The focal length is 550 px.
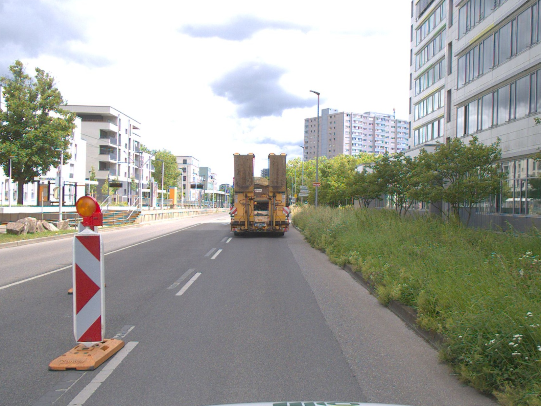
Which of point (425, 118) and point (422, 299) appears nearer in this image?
point (422, 299)

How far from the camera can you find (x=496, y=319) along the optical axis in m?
4.44

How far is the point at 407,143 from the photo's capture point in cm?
7768

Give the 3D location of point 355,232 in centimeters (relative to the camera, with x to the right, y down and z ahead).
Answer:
(226, 74, 1440)

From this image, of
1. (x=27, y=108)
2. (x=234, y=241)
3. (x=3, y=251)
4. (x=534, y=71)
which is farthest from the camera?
(x=27, y=108)

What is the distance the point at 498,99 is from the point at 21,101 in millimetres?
40493

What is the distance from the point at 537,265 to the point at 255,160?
17.1m

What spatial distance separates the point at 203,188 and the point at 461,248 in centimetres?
6395

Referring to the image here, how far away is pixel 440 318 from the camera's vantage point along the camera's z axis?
598 centimetres

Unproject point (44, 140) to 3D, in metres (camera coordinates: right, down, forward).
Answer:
(-21.44, -5.60, 52.39)

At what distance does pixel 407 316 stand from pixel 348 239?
6352 mm

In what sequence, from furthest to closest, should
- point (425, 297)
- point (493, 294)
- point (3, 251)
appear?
point (3, 251) → point (425, 297) → point (493, 294)

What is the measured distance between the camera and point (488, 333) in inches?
184

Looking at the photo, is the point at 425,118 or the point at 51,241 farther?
the point at 425,118

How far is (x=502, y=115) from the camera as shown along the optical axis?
30325 millimetres

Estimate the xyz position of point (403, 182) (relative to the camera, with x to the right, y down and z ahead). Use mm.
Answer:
(6615, -945, 26960)

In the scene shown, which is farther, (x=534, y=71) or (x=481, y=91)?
(x=481, y=91)

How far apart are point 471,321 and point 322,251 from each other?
1231cm

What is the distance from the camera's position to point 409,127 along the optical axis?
77.6 meters

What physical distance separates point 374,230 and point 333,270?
12.2ft

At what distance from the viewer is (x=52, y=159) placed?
2138 inches

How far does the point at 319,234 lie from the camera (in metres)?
18.3

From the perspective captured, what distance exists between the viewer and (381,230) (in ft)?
50.5
